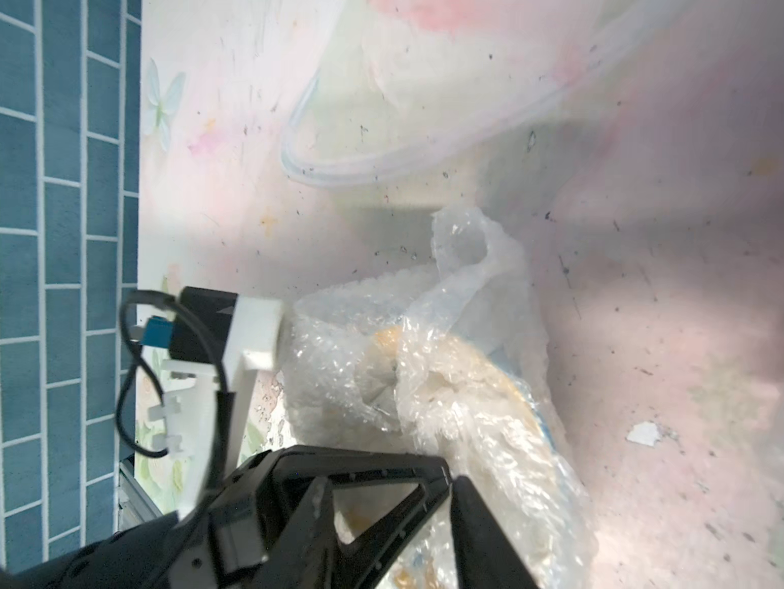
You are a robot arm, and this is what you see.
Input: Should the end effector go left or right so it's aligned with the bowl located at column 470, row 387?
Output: Looks like right.
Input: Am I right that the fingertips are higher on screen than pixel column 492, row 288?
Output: No.
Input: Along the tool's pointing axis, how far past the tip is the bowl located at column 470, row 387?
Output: Still 41 mm.
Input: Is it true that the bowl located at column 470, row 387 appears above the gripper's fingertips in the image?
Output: Yes.
